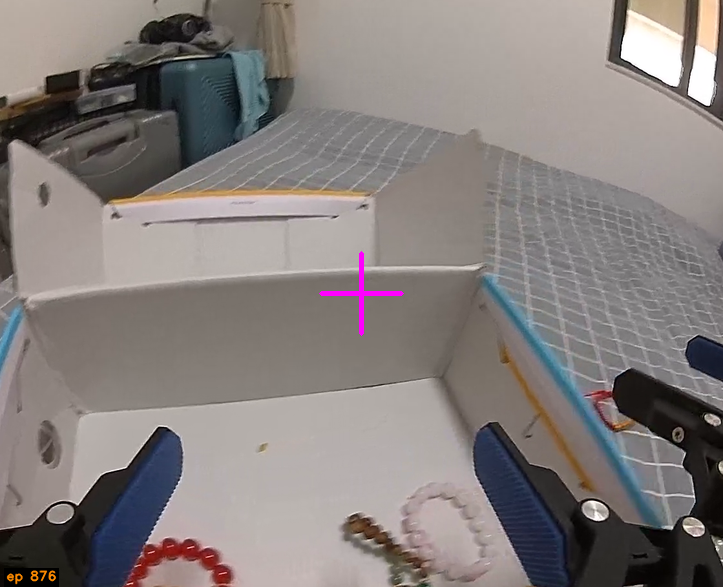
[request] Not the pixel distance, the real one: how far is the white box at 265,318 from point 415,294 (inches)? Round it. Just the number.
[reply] 4
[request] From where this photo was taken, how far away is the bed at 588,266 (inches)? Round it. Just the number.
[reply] 27
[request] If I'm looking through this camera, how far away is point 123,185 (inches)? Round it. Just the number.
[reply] 27
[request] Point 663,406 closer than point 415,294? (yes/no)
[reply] yes
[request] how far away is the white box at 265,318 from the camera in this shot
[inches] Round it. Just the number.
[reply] 10
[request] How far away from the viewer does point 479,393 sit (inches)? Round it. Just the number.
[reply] 12
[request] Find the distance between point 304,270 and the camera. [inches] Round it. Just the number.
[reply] 10
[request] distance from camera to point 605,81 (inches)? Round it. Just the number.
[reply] 36
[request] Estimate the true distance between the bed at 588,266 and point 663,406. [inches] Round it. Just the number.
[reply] 26
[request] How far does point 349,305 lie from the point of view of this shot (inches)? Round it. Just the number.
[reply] 11
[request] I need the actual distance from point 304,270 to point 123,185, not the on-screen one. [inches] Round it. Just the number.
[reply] 26
